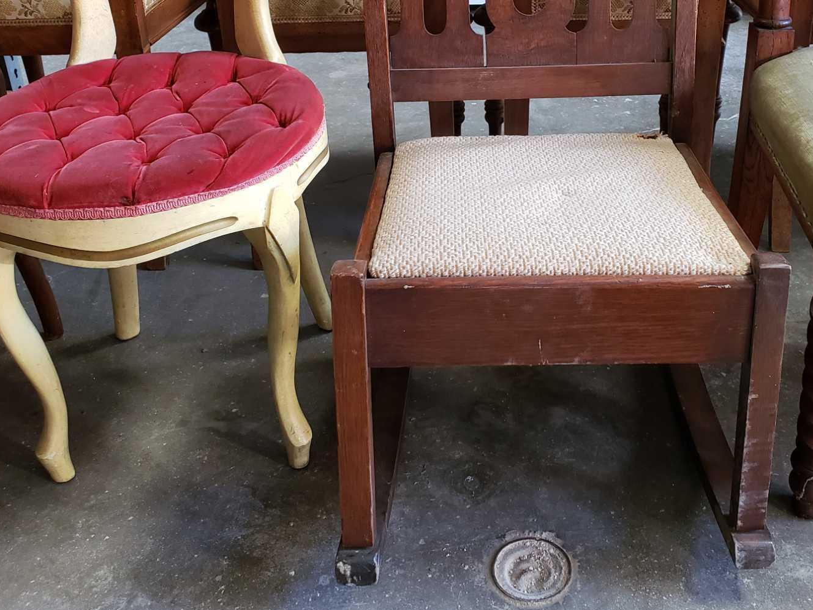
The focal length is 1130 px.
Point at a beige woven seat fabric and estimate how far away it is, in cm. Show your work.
Position in the image: (548, 211)
Opposite edges: (386, 203), (721, 218)
Span in pixels = sqrt((721 - 386)^2 + (218 - 203)^2) = 335 px
Actual span: about 36.9 cm
Distance = focal length * actual span / span in pixels = 1130 * 36.9 / 335 = 124.5 cm
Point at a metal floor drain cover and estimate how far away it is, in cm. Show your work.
Position in the image: (532, 570)
Opposite edges: (492, 568), (571, 574)
Span in pixels = sqrt((571 - 492)^2 + (574 - 568)^2) = 79 px
Actual span: about 9.3 cm
Distance = focal length * actual span / span in pixels = 1130 * 9.3 / 79 = 133.0 cm
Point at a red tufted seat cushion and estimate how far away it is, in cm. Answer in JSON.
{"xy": [134, 136], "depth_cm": 132.6}
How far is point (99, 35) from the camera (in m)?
1.543
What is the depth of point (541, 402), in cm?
158.6
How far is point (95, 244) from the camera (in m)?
1.219
